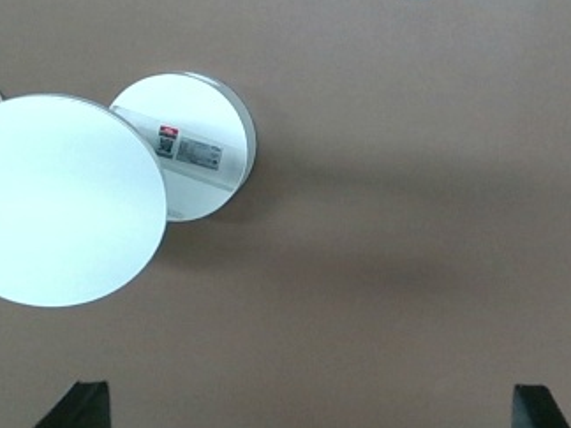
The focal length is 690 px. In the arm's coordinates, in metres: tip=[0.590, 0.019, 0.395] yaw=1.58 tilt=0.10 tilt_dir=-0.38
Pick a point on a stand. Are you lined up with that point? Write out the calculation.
Stand: pixel (44, 198)
Spot straight below the gripper: (361, 130)
Gap right in the image ≈ -0.158 m
Gap up in the image ≈ 0.002 m
Image right, in the arm's axes = (cos(yaw), sin(yaw)) = (cos(1.58), sin(1.58)) = (-0.009, 1.000)
Image up, in the arm's axes = (-sin(yaw), cos(yaw)) = (-1.000, -0.009)
Move = gap right * image right + gap up * image up = -0.158 * (-0.009, 1.000) + 0.002 * (-1.000, -0.009) = (-0.001, -0.158) m
Goal = tip + move = (0.590, 0.019) + (-0.001, -0.158) = (0.589, -0.139) m
Length of the move = sqrt((-0.001)^2 + (-0.158)^2) = 0.158 m
Lined up (within 0.02 m)? 0.158 >= 0.02, so no
